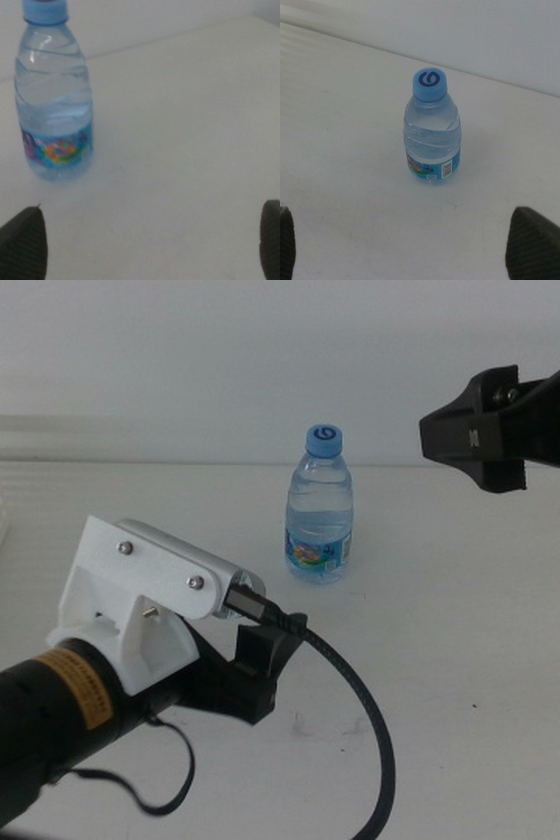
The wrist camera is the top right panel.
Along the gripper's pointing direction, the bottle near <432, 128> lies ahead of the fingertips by 23.1 cm.
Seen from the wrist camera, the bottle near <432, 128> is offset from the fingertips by 4.4 cm to the right.
